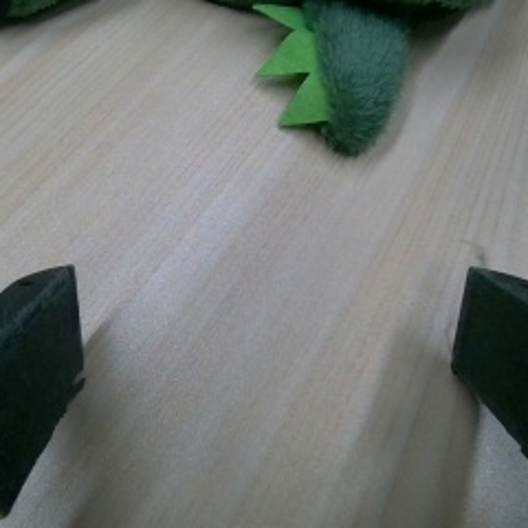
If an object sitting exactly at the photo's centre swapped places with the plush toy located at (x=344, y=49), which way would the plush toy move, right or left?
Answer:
left
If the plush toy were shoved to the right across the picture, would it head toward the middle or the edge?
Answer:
the edge
